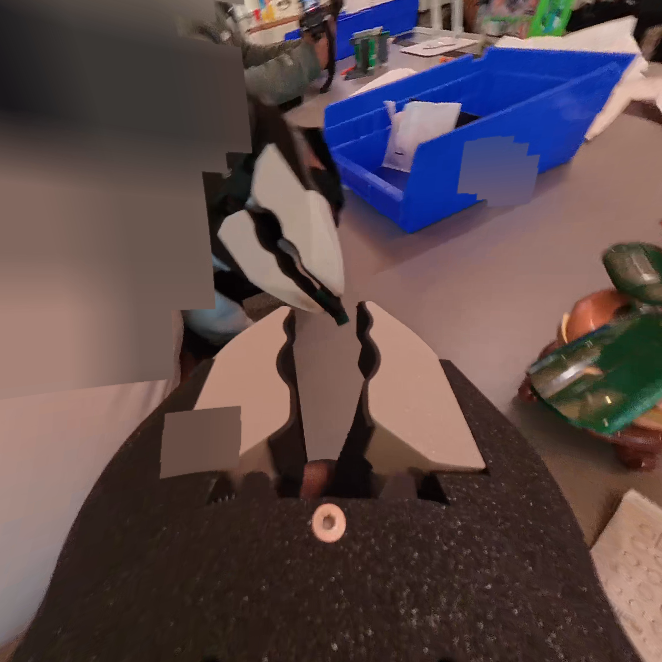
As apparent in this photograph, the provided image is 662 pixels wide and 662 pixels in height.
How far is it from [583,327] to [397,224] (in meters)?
0.24

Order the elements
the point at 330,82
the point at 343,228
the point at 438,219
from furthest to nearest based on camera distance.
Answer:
1. the point at 330,82
2. the point at 343,228
3. the point at 438,219

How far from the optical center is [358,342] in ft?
0.84

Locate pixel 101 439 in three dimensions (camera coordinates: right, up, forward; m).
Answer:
(-0.136, -0.065, 0.165)

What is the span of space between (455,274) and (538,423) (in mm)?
156

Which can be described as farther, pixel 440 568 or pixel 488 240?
pixel 488 240

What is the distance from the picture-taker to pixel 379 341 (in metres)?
0.10

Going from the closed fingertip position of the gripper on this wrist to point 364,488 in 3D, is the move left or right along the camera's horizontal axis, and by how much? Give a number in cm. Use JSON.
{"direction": "right", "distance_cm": 2.4}

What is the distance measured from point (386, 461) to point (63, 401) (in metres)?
0.19

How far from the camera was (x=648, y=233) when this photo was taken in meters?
0.27

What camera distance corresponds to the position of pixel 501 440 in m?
0.07

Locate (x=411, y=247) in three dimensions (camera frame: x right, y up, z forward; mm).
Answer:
(94, 99, 327)

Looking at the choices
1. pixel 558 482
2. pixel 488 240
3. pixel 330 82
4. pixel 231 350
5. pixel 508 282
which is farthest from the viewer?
pixel 330 82

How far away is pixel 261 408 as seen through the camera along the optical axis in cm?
7.5

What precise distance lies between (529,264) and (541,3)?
799mm

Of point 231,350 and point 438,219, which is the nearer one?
point 231,350

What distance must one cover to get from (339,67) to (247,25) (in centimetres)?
291.2

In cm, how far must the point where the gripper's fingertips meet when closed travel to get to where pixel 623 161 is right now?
47.6

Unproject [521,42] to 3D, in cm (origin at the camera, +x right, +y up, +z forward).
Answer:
(41.7, 63.2, 60.8)

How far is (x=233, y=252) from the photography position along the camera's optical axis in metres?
0.17

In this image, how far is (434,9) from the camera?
0.89 metres

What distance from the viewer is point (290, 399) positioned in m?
0.08

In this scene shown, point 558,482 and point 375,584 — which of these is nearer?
point 375,584

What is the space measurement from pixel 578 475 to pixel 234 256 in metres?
0.25

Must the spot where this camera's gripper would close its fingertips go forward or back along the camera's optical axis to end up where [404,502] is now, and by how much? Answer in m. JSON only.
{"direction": "back", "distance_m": 0.091}

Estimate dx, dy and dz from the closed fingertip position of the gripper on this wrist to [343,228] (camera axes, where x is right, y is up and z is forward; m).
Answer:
(0.018, 0.128, 0.232)

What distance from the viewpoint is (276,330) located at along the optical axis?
0.11 metres
